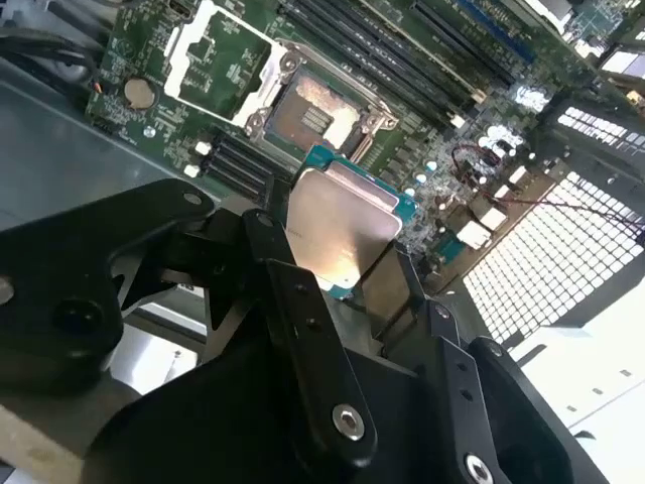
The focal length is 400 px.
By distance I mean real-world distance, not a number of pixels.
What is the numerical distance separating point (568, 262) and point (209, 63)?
268mm

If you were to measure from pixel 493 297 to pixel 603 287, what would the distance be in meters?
0.082

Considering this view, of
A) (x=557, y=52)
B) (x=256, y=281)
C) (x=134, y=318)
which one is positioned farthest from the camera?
(x=557, y=52)

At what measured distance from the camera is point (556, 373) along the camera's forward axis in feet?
1.564

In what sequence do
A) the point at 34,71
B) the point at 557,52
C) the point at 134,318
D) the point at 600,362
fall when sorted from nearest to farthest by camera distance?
1. the point at 134,318
2. the point at 557,52
3. the point at 34,71
4. the point at 600,362

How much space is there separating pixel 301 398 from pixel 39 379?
3.8 centimetres

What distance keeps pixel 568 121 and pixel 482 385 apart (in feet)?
0.796

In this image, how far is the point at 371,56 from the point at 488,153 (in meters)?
0.116

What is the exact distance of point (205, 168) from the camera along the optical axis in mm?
302

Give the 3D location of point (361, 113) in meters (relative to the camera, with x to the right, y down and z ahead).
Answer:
(0.029, -0.093, 0.288)

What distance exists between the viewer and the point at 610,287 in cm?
20.4

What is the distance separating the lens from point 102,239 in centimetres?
7.8

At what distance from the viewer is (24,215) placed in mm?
313

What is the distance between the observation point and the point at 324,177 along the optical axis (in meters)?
0.133

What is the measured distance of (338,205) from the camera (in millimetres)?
137

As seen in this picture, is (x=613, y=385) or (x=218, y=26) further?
(x=613, y=385)

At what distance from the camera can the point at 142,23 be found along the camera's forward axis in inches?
10.26

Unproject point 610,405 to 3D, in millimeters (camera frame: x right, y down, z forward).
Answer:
(374, 213, 511)

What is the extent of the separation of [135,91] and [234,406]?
0.275 meters

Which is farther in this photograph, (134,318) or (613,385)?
(613,385)

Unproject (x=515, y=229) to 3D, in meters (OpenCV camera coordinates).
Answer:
(0.145, -0.009, 0.298)

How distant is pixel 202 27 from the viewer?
234 millimetres

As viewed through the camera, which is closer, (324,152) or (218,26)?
(324,152)
